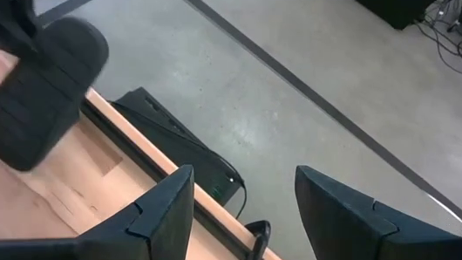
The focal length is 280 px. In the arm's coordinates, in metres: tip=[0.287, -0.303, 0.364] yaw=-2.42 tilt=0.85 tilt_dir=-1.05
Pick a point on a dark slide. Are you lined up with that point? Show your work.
Dark slide: at (30, 112)
Going straight down, the gripper lands at: (180, 245)
Gap right in the image ≈ -0.199 m
Gap up in the image ≈ 0.135 m
Image right, in the arm's axes = (cos(yaw), sin(yaw)) = (cos(-2.42), sin(-2.42)) = (-0.751, -0.661)
Image up, in the arm's axes = (-sin(yaw), cos(yaw)) = (0.661, -0.751)
Move = gap right × image right + gap up × image up = -0.199 × (-0.751, -0.661) + 0.135 × (0.661, -0.751) = (0.239, 0.030) m
Goal = tip + move = (0.287, -0.303) + (0.239, 0.030) = (0.526, -0.273) m
Distance to move = √(0.239² + 0.030²) = 0.241 m
Lined up (within 0.02 m)? 0.241 ≥ 0.02, so no
